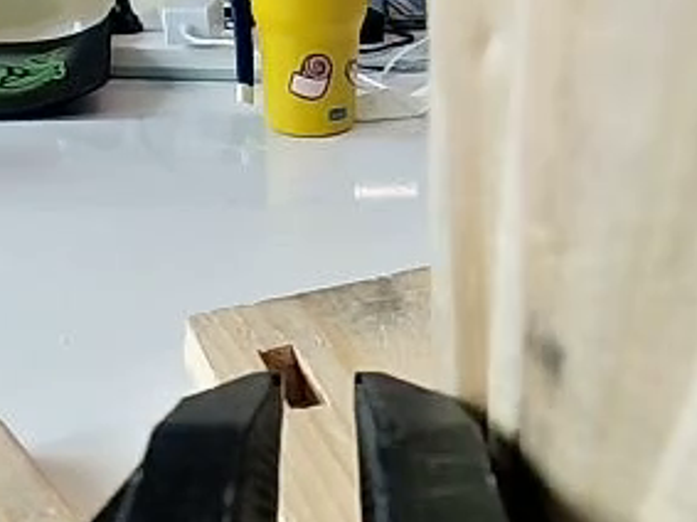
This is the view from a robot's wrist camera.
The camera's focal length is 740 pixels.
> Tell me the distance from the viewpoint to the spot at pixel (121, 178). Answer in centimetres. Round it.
47 cm
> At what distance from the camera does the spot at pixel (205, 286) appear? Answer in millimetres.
350 mm
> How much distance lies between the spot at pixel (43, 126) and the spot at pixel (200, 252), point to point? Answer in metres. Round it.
0.26 m
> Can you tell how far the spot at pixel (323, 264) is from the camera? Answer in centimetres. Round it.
37 cm
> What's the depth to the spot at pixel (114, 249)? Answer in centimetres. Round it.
38 cm
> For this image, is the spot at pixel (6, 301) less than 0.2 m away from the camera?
No
